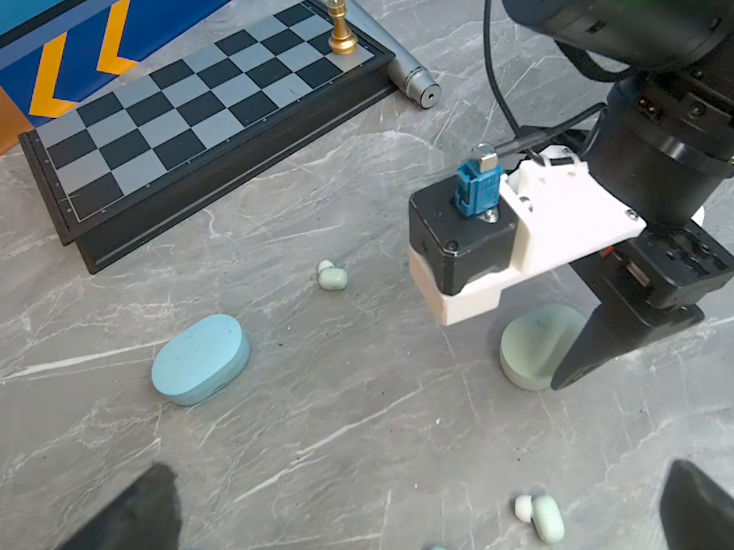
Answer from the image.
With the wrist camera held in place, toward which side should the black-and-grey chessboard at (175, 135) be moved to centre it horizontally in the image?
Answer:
Right
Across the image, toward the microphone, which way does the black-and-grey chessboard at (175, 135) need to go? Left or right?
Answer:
Right
